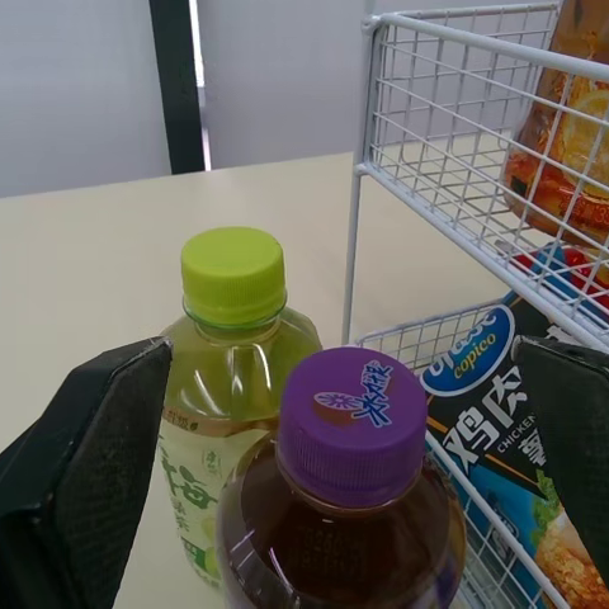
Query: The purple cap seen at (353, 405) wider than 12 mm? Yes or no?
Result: Yes
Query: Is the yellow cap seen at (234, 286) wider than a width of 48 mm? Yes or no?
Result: No
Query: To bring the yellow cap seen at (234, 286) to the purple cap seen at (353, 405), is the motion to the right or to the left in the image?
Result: right
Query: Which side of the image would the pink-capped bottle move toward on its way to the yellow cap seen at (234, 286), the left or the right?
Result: left
